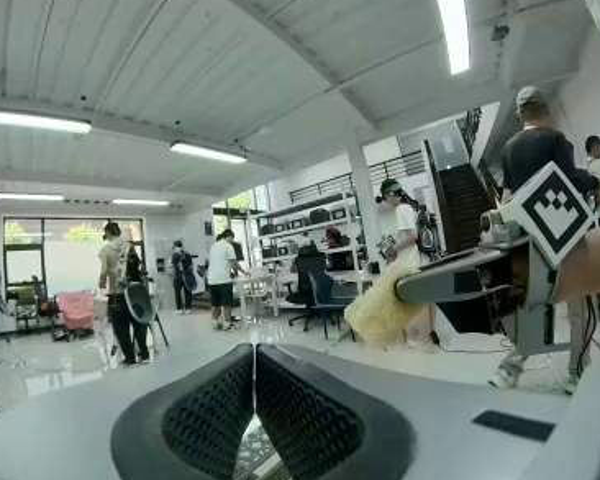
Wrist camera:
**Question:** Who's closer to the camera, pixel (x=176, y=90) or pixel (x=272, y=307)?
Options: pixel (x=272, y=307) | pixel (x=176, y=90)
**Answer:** pixel (x=176, y=90)

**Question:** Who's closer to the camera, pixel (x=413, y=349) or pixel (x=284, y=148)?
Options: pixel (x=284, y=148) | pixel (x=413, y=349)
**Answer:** pixel (x=413, y=349)

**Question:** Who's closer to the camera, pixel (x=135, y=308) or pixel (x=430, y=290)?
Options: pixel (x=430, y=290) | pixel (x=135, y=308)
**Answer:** pixel (x=430, y=290)

